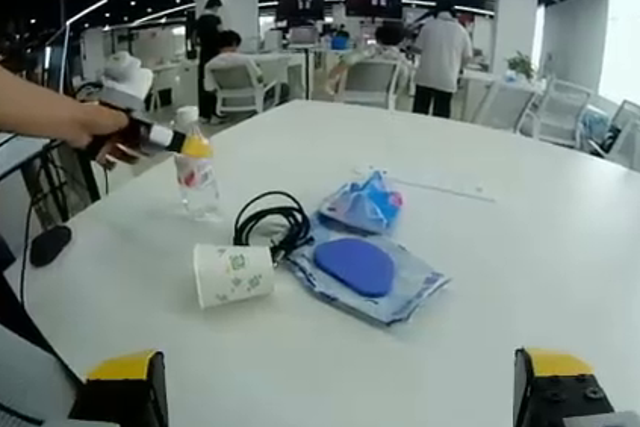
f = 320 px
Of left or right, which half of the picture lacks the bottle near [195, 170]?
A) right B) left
A) right
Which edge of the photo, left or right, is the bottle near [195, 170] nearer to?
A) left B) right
A) left
